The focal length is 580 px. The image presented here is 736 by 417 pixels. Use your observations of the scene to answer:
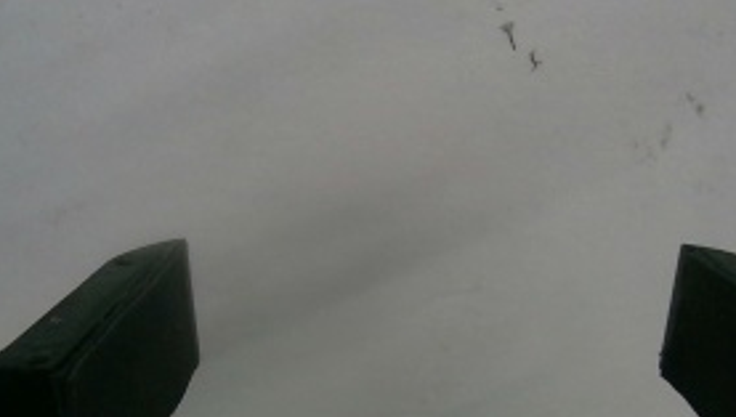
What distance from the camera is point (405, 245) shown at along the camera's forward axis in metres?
0.160

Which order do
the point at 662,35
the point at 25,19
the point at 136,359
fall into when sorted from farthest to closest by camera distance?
the point at 662,35 > the point at 25,19 > the point at 136,359

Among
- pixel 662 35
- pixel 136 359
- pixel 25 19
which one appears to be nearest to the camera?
pixel 136 359

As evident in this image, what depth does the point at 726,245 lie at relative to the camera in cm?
17.3

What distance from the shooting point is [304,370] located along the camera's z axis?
158 mm

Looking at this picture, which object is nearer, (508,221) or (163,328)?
(163,328)

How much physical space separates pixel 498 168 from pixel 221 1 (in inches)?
3.41

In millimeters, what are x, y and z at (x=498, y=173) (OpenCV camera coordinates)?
(37, -10, 163)

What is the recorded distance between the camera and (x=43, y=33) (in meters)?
0.146

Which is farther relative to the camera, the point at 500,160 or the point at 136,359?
the point at 500,160

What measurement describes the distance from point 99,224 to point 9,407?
0.310ft

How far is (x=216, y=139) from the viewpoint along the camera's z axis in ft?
0.499

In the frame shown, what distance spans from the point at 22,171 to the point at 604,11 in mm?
163

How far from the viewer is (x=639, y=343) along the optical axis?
17.1 centimetres

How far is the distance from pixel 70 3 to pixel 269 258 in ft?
0.269

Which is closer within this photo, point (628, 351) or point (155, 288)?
point (155, 288)

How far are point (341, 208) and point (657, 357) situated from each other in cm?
10.6

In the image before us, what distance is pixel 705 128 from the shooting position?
0.558 ft

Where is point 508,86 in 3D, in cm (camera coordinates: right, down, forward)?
(3.9, -3.4, 16.2)

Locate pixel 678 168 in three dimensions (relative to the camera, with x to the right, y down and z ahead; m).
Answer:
(0.092, -0.012, 0.170)

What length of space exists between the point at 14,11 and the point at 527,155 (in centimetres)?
13.9

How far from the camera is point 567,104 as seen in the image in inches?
6.46

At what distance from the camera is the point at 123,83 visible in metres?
0.149
